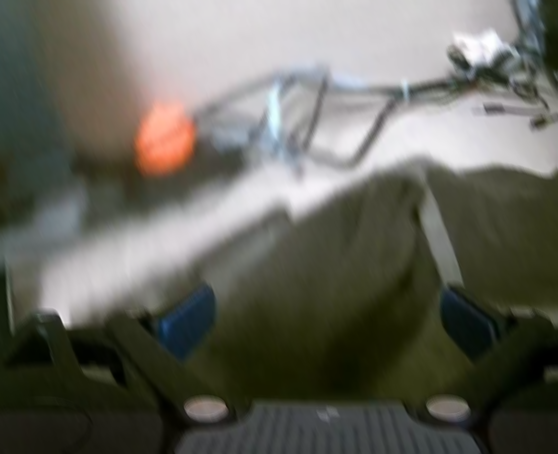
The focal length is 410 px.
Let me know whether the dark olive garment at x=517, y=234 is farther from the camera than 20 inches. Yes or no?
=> no
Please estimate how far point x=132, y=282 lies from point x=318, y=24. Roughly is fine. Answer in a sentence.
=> A straight line from point x=132, y=282 to point x=318, y=24 would be 11 inches long.
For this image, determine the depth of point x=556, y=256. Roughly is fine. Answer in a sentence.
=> Relative to the camera, point x=556, y=256 sits at a depth of 8 inches.
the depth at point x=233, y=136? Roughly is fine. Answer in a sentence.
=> In camera coordinates, point x=233, y=136 has a depth of 15 inches.
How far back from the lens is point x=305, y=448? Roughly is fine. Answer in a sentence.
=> Point x=305, y=448 lies at roughly 2 inches from the camera.
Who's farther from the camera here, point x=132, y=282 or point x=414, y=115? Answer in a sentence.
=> Of the two, point x=132, y=282 and point x=414, y=115, the farther is point x=414, y=115.
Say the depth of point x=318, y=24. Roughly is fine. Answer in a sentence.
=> The range from the camera to point x=318, y=24 is 15 inches.
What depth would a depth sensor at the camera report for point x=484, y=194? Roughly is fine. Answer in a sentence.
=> Point x=484, y=194 has a depth from the camera of 9 inches.
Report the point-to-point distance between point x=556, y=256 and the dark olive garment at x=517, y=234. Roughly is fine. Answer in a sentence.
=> Between point x=556, y=256 and the dark olive garment at x=517, y=234, the distance is 1 inch.
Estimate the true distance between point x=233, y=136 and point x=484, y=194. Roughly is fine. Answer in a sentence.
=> The vector from point x=233, y=136 to point x=484, y=194 has a length of 9 inches.
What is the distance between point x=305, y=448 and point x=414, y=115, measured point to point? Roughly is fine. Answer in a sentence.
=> The estimated distance from point x=414, y=115 to point x=305, y=448 is 14 inches.
